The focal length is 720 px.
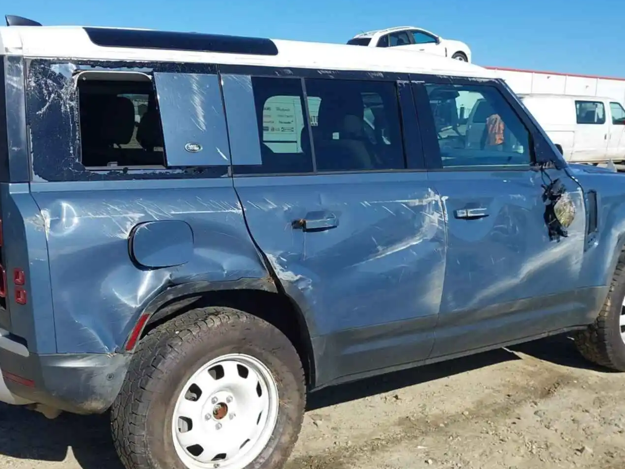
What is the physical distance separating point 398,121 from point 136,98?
57.3 inches

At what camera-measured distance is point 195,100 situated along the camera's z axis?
3.22 metres

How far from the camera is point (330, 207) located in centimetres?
350

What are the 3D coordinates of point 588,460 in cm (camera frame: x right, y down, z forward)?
(145, 119, 385)

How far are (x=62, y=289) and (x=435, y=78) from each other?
2421mm

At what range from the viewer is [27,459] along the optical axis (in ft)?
12.1

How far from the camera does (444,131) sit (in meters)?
4.12

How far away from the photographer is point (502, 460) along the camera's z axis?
12.5 feet

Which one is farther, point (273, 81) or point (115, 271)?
point (273, 81)

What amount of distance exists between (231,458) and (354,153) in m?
1.64

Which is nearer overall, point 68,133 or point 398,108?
point 68,133

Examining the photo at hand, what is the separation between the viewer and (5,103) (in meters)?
2.79

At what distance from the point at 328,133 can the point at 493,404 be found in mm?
2100

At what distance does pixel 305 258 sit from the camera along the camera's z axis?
11.1 ft

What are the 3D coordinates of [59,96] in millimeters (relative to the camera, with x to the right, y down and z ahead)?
(-1026, -560, 2881)

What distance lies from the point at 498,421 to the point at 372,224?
1.57 meters

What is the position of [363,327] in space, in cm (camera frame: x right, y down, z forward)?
(26, 47, 367)

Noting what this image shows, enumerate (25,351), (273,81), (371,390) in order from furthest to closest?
(371,390), (273,81), (25,351)

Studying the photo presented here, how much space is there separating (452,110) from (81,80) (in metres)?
2.17

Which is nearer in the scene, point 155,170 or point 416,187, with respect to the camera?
point 155,170

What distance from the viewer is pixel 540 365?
17.5ft

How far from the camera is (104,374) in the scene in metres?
2.90

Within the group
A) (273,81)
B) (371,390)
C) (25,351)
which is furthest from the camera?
(371,390)
